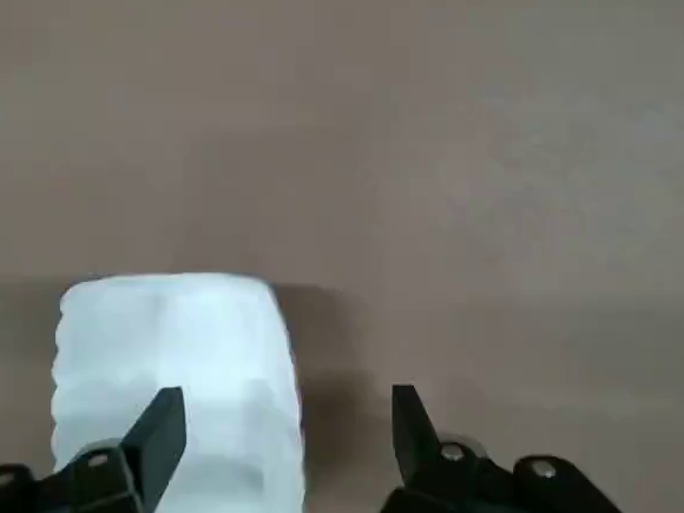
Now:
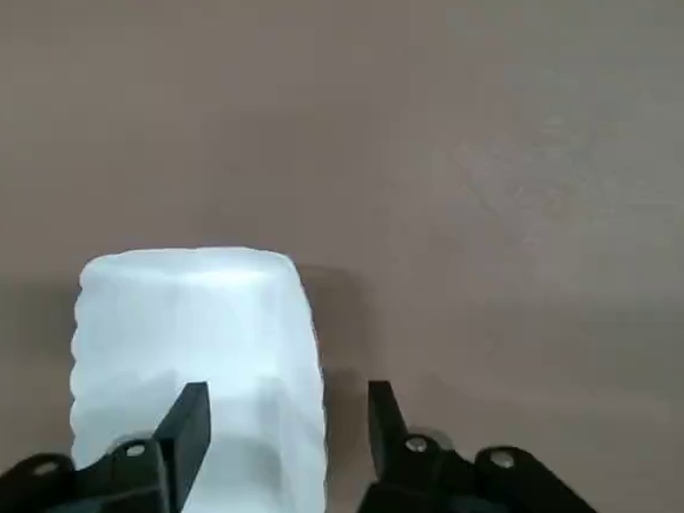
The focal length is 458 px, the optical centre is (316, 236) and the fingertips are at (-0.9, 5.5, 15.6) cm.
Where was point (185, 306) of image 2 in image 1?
[164, 321]
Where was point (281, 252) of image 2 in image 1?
[259, 277]
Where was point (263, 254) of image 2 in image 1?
[241, 279]
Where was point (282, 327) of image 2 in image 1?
[259, 340]
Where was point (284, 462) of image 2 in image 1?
[266, 463]
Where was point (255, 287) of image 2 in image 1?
[232, 307]
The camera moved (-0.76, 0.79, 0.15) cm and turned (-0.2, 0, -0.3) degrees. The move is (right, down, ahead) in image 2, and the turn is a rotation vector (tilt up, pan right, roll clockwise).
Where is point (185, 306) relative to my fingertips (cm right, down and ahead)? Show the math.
Match in image 1: (164, 321)
Lens distortion: small
Without the rotation = (164, 321) rotated by (0.2, 0, 0.3) degrees = (164, 319)
Shift in x = 164 - 185 = -21 px
Pixels from centre = 164 - 316 = -152 px
Depth = (focal length · move right - pixels from centre · move ahead) / shift = (458 · (-0.76) - (-152) · 0.15) / (-21) = (-348.08 - (-22.8)) / (-21) = -325.28 / (-21) = 15.5 cm
Right of the camera = (x - centre x) · depth / focal length = (185 - 316) · 15.5 / 458 = -4.4 cm
Down from the camera = (y - centre y) · depth / focal length = (306 - 236) · 15.5 / 458 = 2.4 cm
Offset = (right, down, depth) - fingertips = (-4.4, 2.4, 15.5) - (-0.9, 5.5, 15.6) = (-3.5, -3.1, -0.1) cm
Would closing now pinch that exact spot? no
